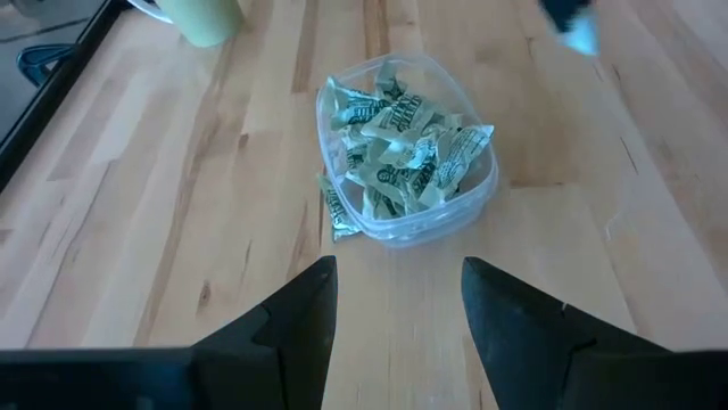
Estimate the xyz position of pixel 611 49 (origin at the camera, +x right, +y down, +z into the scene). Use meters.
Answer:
(0.195, -0.127, 0.290)

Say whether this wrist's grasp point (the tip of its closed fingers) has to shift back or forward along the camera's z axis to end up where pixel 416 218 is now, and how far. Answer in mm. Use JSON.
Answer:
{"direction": "forward", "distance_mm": 91}

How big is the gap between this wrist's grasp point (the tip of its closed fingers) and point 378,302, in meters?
0.122

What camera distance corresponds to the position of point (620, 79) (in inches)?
10.72

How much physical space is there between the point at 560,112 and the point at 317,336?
10.34 inches

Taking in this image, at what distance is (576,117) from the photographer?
0.263m

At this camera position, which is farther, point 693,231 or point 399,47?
point 399,47

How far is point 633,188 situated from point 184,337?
0.302 meters

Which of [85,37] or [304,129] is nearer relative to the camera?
[304,129]

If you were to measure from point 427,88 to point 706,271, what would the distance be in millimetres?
224

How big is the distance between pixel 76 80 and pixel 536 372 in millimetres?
614

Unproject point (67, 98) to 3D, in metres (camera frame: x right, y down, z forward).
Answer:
(-0.375, -0.138, 0.456)

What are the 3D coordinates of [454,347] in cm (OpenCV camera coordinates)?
(4.8, 7.6, 20.1)

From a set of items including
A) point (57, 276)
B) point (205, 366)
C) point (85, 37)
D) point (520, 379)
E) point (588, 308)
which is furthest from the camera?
point (85, 37)

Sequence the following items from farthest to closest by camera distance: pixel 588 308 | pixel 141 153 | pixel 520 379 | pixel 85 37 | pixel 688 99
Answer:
pixel 85 37
pixel 141 153
pixel 688 99
pixel 588 308
pixel 520 379

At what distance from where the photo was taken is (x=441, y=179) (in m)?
0.211

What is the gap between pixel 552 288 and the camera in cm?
20.6

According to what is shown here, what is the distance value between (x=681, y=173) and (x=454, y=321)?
0.549 ft

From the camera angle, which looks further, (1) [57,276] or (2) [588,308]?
(1) [57,276]

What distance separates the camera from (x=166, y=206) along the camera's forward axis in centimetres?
31.3

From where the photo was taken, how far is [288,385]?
0.204 feet

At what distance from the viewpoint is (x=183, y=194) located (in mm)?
316

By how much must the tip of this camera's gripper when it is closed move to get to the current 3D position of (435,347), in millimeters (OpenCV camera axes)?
(27, 58, 94)

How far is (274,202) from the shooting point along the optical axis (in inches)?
11.29

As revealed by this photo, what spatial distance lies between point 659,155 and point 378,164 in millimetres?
180

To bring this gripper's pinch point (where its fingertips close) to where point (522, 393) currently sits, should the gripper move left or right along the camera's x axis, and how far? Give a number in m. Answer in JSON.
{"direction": "right", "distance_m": 0.021}

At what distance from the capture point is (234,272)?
0.260 meters
